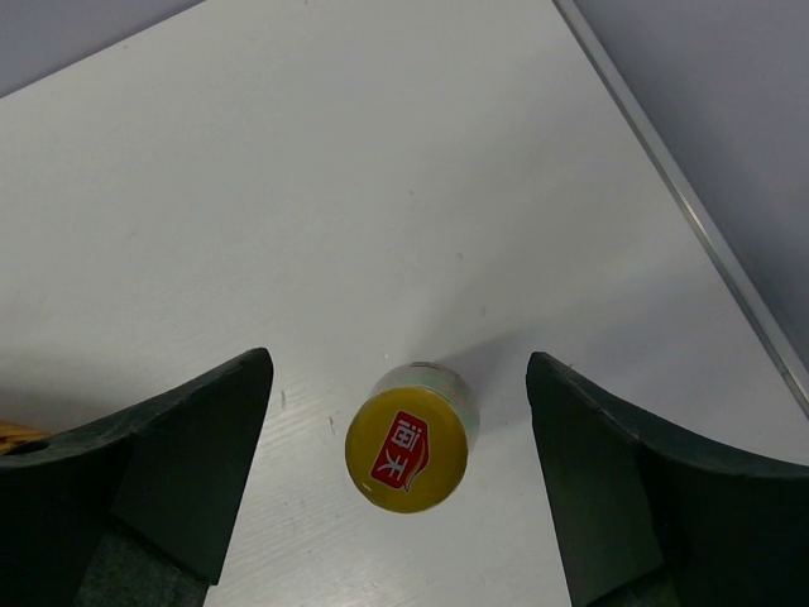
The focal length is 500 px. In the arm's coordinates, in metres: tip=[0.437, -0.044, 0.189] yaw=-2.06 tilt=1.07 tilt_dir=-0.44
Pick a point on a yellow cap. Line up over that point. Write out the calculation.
Yellow cap: pixel (406, 439)
Where the gripper would land: (432, 381)
Offset right in the image: about 0.005 m (measured parallel to the ground, though from here the point appears left of the landing spot)
Offset up in the image: about -0.021 m
Image right, in the arm's axes = (cos(yaw), sin(yaw)) = (cos(-2.06), sin(-2.06)) = (-0.470, -0.883)
Image up, in the arm's axes = (-sin(yaw), cos(yaw)) = (0.883, -0.470)
Move = offset right * image right + offset up * image up = 0.005 * (-0.470, -0.883) + (-0.021) * (0.883, -0.470) = (-0.021, 0.005) m
Goal = tip + move = (0.437, -0.044) + (-0.021, 0.005) = (0.416, -0.039) m
Distance to move = sqrt((-0.021)^2 + 0.005^2) = 0.022 m
Lined up before the move (within 0.02 m)? 0.022 >= 0.02, so no
